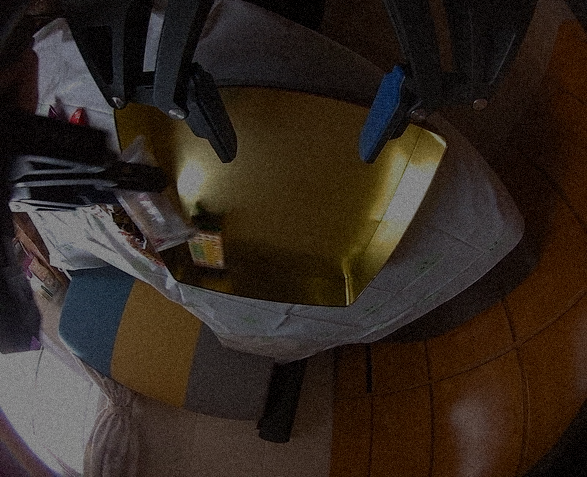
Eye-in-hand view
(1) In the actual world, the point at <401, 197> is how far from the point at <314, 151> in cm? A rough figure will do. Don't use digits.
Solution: Ten centimetres
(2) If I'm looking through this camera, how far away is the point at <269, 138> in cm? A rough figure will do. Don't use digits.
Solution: Twenty centimetres
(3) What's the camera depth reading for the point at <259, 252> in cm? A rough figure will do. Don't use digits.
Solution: Thirty-one centimetres
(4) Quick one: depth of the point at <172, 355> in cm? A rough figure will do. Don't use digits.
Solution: Seventy-four centimetres
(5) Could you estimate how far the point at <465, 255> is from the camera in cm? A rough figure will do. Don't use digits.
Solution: Thirty centimetres
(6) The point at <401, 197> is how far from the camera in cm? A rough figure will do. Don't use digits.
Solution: Twenty-one centimetres
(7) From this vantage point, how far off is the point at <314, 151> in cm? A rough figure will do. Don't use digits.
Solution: Twenty centimetres
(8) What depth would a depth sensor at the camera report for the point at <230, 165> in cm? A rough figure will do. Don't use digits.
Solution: Twenty-two centimetres
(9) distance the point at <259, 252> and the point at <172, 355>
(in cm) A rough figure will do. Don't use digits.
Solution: Eighty-four centimetres
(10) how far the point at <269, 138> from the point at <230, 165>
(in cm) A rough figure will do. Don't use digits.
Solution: Five centimetres
